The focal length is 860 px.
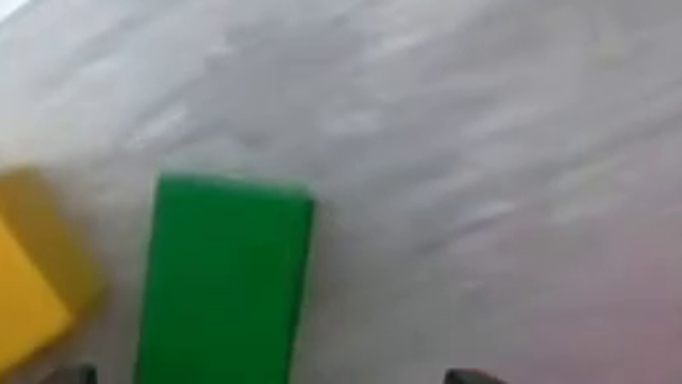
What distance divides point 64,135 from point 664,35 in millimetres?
119

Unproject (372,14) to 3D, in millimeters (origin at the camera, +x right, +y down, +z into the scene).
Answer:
(5, -34, 173)

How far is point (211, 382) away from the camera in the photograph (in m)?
0.159

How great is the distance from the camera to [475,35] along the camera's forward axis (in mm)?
175

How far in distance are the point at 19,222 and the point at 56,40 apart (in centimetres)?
4.2

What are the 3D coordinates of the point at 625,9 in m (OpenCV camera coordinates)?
(0.052, -0.034, 0.176)

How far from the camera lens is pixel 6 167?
17.2 cm

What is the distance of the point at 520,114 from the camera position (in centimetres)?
17.7

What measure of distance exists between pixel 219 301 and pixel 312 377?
35 mm

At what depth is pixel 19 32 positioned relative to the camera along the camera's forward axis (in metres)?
0.169

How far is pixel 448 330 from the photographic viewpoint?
0.182m

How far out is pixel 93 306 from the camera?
0.173 metres

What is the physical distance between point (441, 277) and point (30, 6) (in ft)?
0.328

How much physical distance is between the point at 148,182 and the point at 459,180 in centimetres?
6.3

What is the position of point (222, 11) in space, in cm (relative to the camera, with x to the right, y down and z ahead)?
(-2.4, -3.6, 17.1)

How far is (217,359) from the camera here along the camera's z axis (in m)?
0.159

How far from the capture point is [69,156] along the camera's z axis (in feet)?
0.566

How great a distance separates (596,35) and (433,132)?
0.035 m
